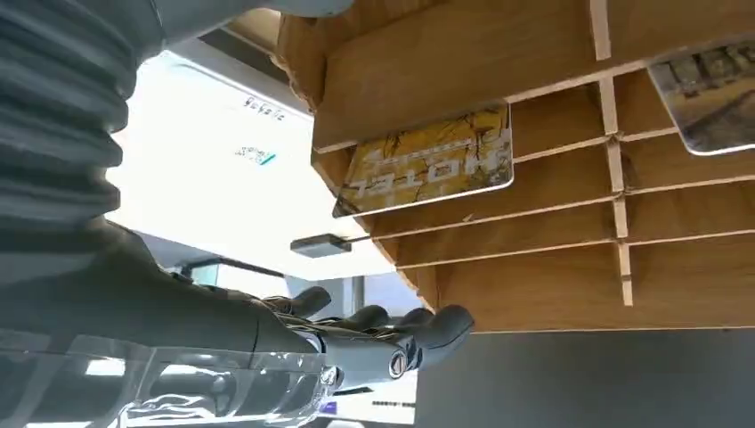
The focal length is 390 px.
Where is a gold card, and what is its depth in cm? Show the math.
Location: (444, 160)
Edges: (345, 179), (511, 145)
Span in pixels = √((511 − 345)² + (179 − 145)²) = 169 px
Actual span ≈ 5.4 cm
Distance from the camera = focal length × actual span / span in pixels = 390 × 5.4 / 169 = 12.5 cm
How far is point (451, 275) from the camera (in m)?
0.241
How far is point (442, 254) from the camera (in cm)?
19.1
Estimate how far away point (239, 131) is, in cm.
23.4
